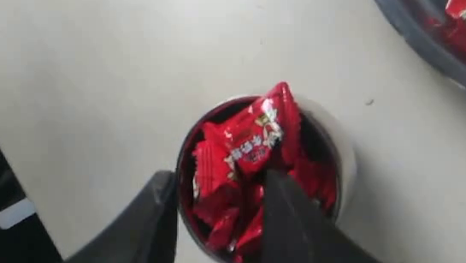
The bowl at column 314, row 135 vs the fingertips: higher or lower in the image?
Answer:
Higher
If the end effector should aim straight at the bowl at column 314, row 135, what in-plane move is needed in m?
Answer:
Right: 0.034 m, up: 0.001 m
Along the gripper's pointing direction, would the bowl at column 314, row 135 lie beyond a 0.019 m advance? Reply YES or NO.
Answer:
YES
